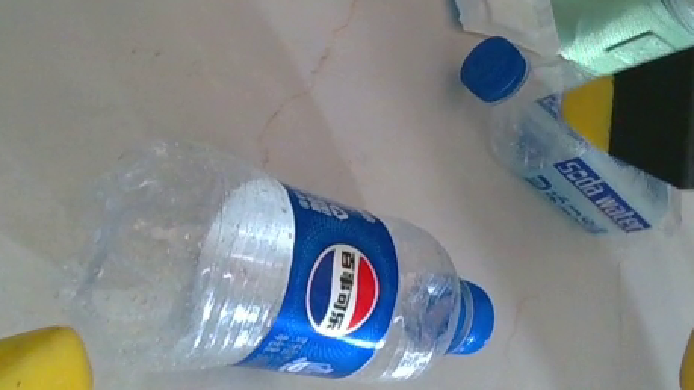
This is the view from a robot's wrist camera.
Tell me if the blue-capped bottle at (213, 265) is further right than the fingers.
No.
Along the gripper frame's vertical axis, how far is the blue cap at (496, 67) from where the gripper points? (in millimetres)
down 27
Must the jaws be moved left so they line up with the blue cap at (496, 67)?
No.
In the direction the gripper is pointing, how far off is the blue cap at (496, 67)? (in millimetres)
216
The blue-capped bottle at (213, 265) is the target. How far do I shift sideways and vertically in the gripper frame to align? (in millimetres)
left 42; down 22
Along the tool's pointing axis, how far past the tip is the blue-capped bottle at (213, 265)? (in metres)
0.051
